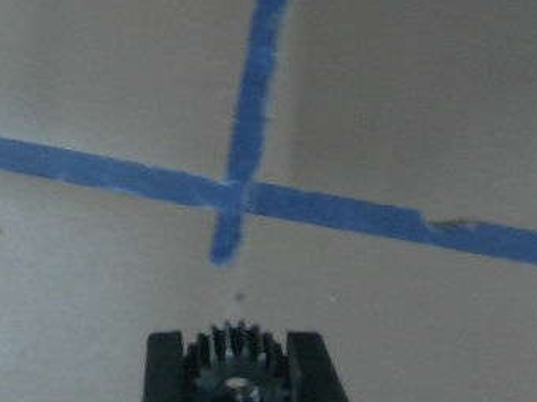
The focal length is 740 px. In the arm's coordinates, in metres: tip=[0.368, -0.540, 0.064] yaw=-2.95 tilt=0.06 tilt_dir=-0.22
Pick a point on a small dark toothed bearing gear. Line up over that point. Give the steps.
Small dark toothed bearing gear: at (237, 383)
Spot straight below the gripper: (233, 378)
Error right in the picture ≈ 0.001 m
Error up in the picture ≈ 0.005 m
Picture right, in the arm's axes = (cos(yaw), sin(yaw)) = (cos(-2.95), sin(-2.95)) = (-0.982, -0.190)
Picture up, in the arm's axes = (-sin(yaw), cos(yaw)) = (0.190, -0.982)
Move = error right × picture right + error up × picture up = 0.001 × (-0.982, -0.190) + 0.005 × (0.190, -0.982) = (0.000, -0.005) m
Target = tip + move = (0.368, -0.540) + (0.000, -0.005) = (0.368, -0.545) m
Length of the move = √(0.000² + (-0.005)²) = 0.005 m
Lined up already (within 0.02 m)? 0.005 < 0.02, so yes
